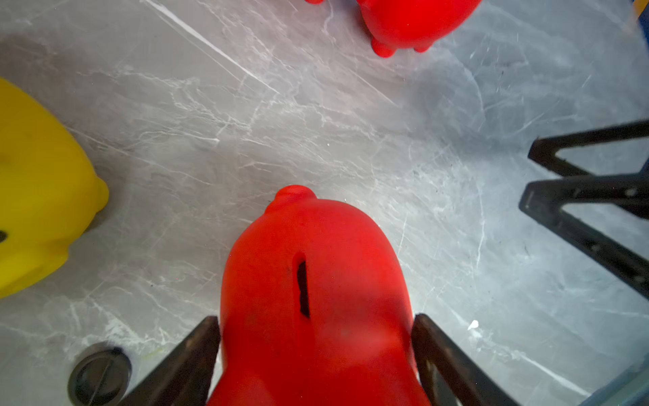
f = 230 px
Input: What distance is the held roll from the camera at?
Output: Held roll not visible.
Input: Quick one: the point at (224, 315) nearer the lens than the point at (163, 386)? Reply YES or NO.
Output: NO.
